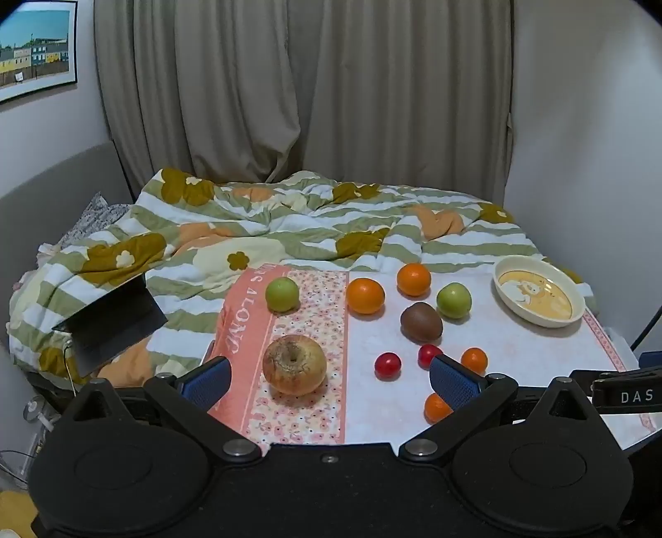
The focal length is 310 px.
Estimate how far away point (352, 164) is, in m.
1.541
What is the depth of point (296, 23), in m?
1.046
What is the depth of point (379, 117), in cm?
136.5
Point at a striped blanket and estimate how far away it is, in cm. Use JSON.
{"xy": [191, 232], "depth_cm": 98.0}
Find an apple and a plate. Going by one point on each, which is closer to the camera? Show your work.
Apple: at (454, 297), depth ≈ 43.3 cm
Plate: at (536, 290), depth ≈ 50.0 cm
Compare the depths: 43.3 < 50.0
Answer: apple
